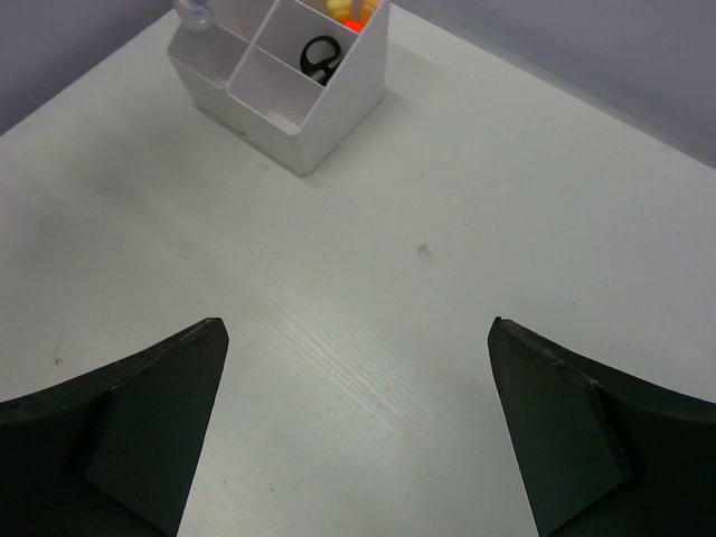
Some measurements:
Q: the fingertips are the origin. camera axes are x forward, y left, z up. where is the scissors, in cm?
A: 27.9, 3.2, 22.6
